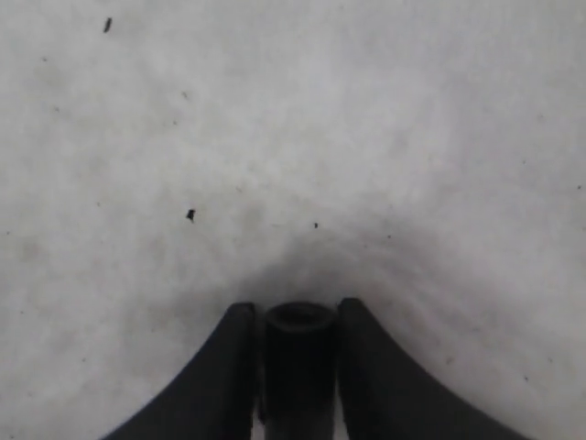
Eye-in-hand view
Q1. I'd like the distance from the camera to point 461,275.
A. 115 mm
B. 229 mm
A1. A

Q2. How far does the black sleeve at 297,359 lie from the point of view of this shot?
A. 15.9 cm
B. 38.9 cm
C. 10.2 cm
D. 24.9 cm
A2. C

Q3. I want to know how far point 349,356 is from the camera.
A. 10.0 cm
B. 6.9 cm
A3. A

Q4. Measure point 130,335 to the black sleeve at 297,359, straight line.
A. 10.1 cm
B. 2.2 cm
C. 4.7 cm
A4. C

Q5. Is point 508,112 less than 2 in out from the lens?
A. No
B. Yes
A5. A

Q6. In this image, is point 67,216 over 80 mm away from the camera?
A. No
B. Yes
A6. B

